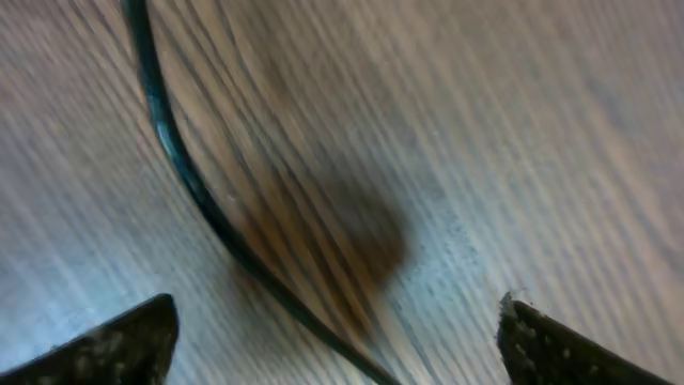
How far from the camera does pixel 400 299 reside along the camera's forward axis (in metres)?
0.136

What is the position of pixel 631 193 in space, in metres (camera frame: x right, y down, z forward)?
(0.125, 0.000, 0.149)

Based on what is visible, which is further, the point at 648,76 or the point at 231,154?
the point at 648,76

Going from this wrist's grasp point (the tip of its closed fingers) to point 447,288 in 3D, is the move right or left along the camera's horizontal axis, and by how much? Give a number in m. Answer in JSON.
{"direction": "right", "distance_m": 0.043}

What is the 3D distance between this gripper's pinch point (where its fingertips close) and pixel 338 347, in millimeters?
45

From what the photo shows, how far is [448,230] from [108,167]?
0.407ft

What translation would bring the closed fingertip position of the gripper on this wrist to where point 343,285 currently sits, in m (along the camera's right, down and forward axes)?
(0.001, 0.001, 0.036)

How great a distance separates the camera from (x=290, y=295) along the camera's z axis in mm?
128

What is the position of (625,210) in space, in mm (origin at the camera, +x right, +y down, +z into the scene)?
(123, 7, 149)

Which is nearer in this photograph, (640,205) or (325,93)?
(325,93)

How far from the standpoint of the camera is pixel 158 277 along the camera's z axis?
0.121 metres

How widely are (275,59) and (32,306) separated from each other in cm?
11.7

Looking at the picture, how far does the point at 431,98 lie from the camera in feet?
0.432

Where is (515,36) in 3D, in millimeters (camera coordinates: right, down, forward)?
(68, -61, 135)

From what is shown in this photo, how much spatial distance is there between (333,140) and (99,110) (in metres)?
0.079

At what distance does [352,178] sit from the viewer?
0.423 feet

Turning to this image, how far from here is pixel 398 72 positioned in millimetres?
129

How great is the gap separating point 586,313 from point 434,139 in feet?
0.339

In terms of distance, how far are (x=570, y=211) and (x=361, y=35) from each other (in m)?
0.111

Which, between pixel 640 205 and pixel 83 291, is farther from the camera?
pixel 640 205

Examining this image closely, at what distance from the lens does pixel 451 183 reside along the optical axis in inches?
5.33

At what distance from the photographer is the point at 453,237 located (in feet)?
0.450

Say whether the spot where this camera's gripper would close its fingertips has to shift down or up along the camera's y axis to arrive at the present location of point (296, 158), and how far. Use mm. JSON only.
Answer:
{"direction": "up", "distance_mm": 46}

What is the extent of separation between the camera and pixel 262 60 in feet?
0.397

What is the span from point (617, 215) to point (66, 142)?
8.43 inches
